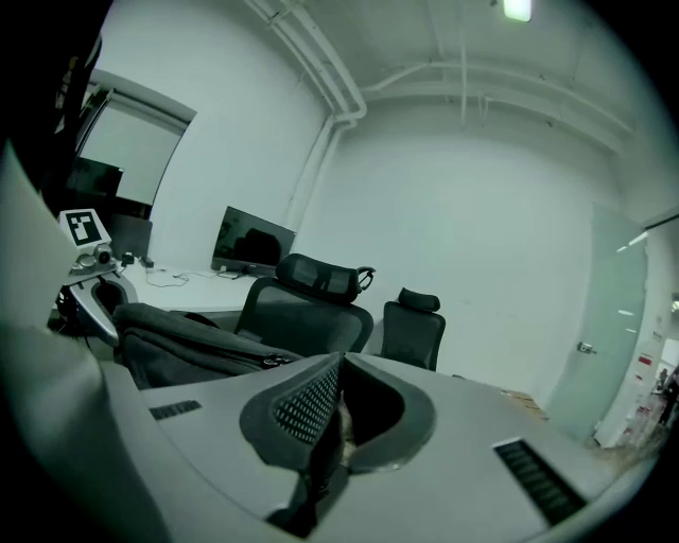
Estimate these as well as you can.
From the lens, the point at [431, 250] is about 1.31 m away.
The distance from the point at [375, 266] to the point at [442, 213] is 0.81 m.
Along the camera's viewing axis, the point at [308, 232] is 1.85 m out.
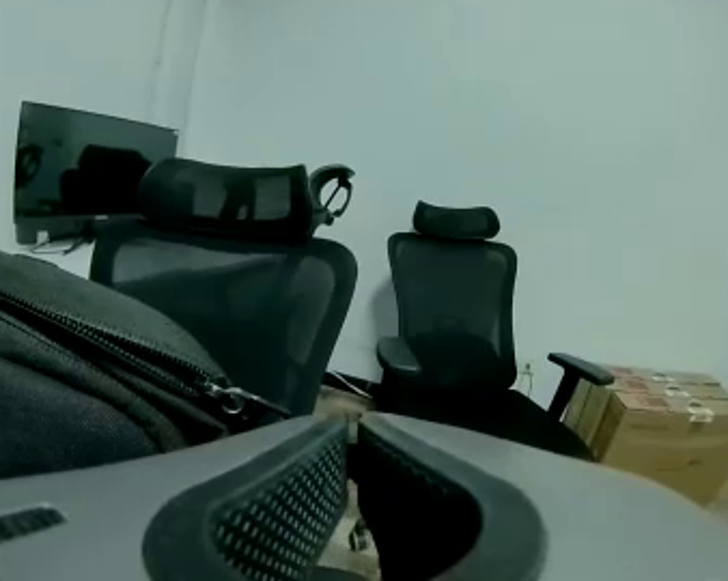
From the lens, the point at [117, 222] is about 0.58 m away.
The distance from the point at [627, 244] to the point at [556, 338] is 0.52 m.
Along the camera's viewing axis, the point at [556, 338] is 1.36 m out.
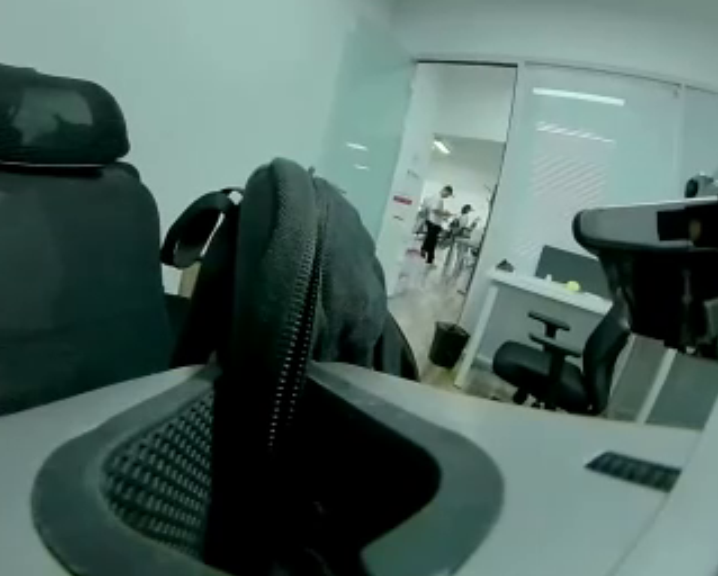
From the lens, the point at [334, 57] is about 2.13 m away.
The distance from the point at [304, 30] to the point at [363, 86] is 0.78 m.
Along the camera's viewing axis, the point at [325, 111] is 2.25 m out.
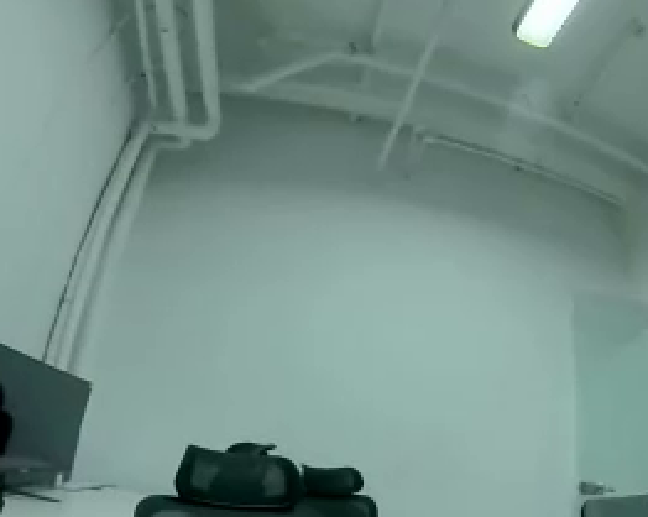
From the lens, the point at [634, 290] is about 2.72 m away.
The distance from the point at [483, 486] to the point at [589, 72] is 2.96 m.
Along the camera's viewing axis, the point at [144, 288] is 1.98 m out.
